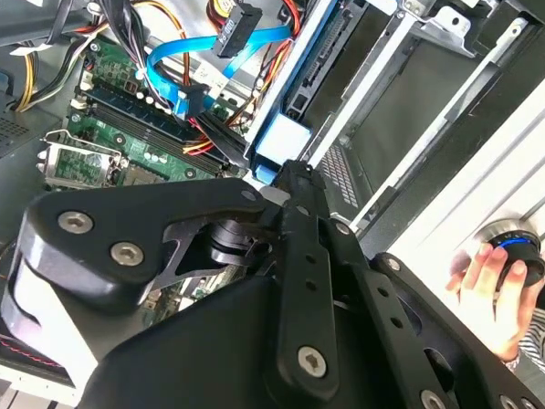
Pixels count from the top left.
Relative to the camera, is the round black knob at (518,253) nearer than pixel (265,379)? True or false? false
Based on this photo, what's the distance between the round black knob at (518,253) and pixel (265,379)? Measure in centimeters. 41.9 centimeters
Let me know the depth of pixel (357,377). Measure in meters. 0.072 meters
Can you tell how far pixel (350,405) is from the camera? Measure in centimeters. 6.5 centimeters
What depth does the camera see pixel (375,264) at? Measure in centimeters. 11.6 centimeters
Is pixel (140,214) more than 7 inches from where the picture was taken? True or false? false
